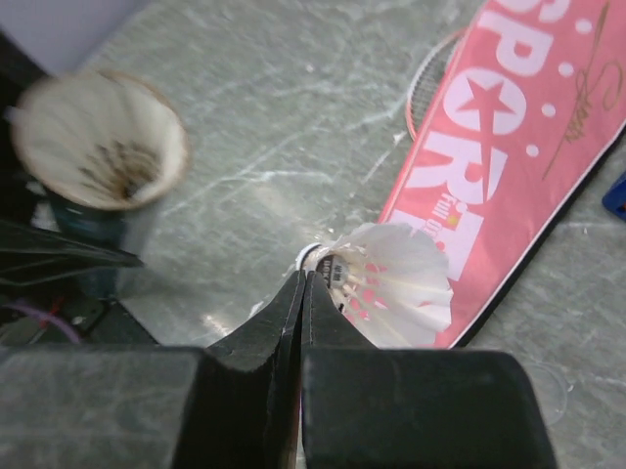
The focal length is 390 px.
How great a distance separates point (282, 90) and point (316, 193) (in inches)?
7.01

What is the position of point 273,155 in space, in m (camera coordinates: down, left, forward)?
(-0.110, 0.067, 0.549)

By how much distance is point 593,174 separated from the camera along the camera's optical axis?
463 mm

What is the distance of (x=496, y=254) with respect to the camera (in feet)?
1.443

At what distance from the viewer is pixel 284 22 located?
61.3cm

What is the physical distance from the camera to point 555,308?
17.66 inches

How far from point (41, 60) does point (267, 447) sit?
778 millimetres

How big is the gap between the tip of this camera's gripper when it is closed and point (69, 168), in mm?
118

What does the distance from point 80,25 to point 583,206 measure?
2.649 ft

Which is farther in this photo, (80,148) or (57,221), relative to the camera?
(57,221)

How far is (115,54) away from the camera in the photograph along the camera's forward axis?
2.096 ft

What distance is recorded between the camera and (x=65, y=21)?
613mm

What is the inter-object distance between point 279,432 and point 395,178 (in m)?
0.478

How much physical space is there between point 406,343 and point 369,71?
1.562 ft

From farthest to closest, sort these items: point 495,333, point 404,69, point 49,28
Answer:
point 49,28 → point 404,69 → point 495,333

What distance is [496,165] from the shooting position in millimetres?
465

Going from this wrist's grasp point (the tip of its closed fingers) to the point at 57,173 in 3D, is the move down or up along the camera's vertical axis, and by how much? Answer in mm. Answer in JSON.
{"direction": "up", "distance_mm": 44}

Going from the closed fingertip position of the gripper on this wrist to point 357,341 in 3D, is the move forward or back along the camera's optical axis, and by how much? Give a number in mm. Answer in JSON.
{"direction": "back", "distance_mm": 68}

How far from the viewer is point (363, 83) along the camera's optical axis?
56.4cm

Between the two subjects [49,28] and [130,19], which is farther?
[130,19]

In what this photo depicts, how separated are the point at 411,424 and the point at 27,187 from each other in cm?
28.6

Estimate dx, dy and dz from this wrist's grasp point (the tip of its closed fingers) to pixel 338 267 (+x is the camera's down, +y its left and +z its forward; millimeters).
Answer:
(0, -15, 52)

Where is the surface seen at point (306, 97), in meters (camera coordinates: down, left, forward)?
(-0.201, 0.020, 0.570)

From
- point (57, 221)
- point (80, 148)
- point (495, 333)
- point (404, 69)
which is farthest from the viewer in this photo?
point (404, 69)

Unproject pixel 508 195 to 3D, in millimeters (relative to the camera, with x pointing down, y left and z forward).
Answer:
(-44, -223, 455)

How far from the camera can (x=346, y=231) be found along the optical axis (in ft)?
1.658

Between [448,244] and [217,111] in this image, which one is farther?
[217,111]
